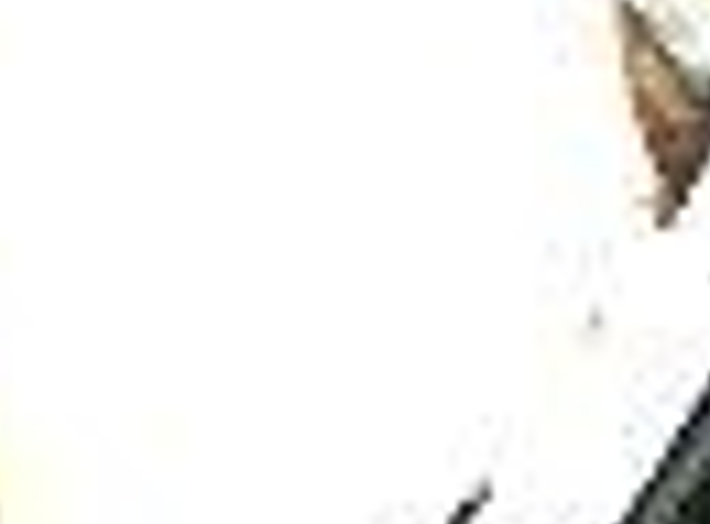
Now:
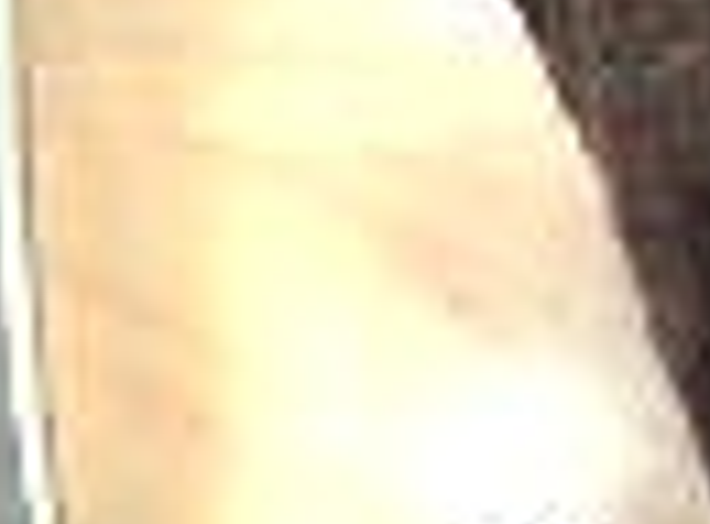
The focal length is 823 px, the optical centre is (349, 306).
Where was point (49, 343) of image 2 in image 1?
out of view
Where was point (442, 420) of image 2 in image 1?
out of view
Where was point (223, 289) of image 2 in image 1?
out of view
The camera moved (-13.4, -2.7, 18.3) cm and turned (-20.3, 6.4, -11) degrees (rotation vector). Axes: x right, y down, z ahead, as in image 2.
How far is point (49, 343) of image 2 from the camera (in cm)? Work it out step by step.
Match in image 1: out of view, so can't triangulate
Depth by eye ~ 19.2 cm
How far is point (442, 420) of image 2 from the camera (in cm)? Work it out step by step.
Match in image 1: out of view, so can't triangulate
Depth by eye ~ 12.6 cm
